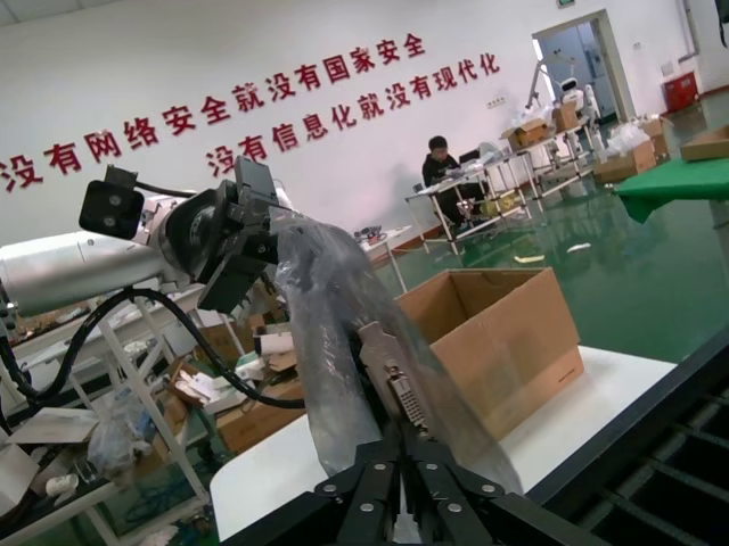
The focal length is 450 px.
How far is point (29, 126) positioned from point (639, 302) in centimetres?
506.9

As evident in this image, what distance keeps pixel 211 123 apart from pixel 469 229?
2.888 m

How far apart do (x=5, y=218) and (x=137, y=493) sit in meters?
3.165

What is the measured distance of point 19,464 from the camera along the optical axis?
5.893ft

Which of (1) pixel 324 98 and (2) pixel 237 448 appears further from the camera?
(1) pixel 324 98

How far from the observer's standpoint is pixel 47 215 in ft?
13.654

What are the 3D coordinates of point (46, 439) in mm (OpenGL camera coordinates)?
(-1359, -696, -1868)

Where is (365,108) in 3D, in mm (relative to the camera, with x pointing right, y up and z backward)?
(-22, 1885, -5022)

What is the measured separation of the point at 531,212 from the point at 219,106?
3.448m

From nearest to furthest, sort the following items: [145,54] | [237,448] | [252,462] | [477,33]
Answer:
[252,462]
[237,448]
[145,54]
[477,33]

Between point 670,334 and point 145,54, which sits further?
point 145,54

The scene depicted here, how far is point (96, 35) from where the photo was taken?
4165 millimetres

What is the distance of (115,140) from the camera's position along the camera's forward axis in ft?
14.068

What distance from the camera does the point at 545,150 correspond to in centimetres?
503.6

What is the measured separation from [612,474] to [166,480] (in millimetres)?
2635

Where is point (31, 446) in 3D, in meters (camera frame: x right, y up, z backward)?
(-1.464, -0.746, -1.924)

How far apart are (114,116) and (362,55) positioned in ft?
8.717

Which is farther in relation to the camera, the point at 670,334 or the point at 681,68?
the point at 681,68

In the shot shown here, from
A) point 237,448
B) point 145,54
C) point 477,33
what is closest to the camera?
point 237,448

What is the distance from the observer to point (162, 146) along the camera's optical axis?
14.502ft

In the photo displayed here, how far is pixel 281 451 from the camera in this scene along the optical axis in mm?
790

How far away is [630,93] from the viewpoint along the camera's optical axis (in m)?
5.943

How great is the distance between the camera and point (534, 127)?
4.460m
